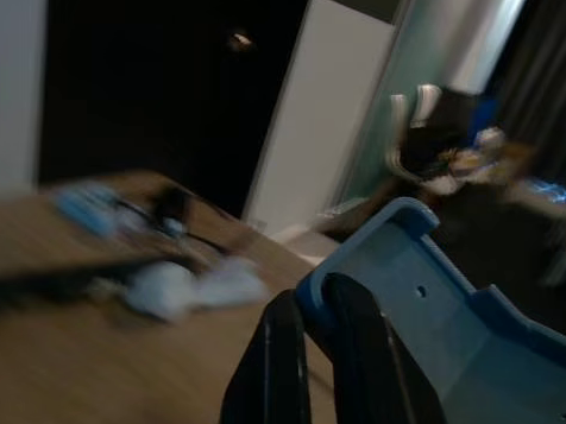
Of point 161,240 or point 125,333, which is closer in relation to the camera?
point 125,333

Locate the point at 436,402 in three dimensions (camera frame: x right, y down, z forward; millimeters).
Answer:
(23, 29, 72)

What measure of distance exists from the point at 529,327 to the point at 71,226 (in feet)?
1.41

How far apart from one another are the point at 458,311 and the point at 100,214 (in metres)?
0.40

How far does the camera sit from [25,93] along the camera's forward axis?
0.85 meters

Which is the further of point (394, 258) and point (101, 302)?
point (101, 302)

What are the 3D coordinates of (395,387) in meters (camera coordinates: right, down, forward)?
(0.017, 0.026, 0.072)

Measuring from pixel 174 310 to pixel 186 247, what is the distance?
13.0cm

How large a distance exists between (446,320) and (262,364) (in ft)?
0.37

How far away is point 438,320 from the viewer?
0.548ft

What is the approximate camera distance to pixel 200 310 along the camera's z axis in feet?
1.38

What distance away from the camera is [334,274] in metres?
0.10

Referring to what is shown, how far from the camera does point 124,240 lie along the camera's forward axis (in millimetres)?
489

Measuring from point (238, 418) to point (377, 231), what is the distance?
0.342ft

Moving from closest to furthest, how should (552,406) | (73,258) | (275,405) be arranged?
(275,405) < (552,406) < (73,258)

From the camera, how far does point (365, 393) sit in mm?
71

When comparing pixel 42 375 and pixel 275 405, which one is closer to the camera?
pixel 275 405

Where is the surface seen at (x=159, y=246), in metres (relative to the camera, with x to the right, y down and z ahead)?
(-0.127, 0.036, 0.500)

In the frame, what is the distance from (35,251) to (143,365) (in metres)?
0.17

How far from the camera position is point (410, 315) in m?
0.16

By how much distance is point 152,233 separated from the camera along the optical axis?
50.8cm

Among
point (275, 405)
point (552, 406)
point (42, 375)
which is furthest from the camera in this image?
point (42, 375)

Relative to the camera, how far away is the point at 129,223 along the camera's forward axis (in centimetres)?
50.2
